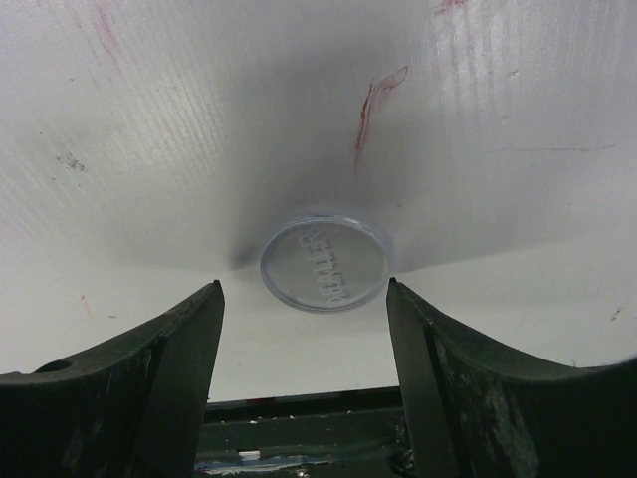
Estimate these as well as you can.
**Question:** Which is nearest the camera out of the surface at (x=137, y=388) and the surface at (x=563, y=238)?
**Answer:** surface at (x=137, y=388)

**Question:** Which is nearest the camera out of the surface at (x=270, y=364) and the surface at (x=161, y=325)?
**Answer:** surface at (x=161, y=325)

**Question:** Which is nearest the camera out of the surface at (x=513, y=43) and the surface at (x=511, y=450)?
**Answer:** surface at (x=511, y=450)

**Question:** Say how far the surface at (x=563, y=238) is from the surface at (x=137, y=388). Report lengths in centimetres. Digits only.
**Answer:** 14.6

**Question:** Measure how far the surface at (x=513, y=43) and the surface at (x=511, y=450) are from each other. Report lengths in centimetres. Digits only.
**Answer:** 9.7

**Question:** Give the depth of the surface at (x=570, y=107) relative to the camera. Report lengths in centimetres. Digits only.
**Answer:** 11.2

